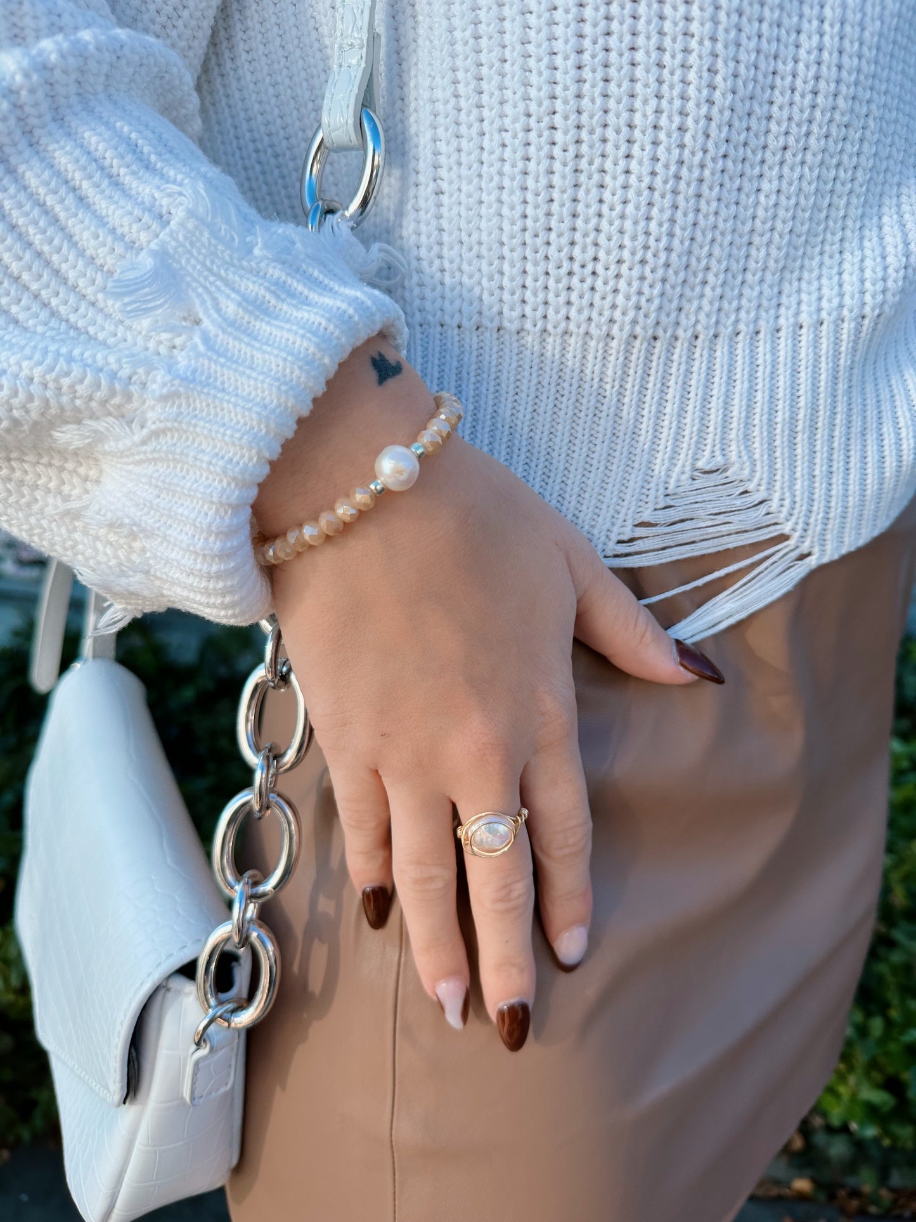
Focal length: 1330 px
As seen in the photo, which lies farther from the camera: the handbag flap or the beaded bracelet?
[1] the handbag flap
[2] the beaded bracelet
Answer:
[1]
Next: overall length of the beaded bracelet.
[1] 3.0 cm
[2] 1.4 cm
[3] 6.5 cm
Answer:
[3]
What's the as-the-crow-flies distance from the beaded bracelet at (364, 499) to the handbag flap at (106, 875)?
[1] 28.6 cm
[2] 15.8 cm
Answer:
[2]
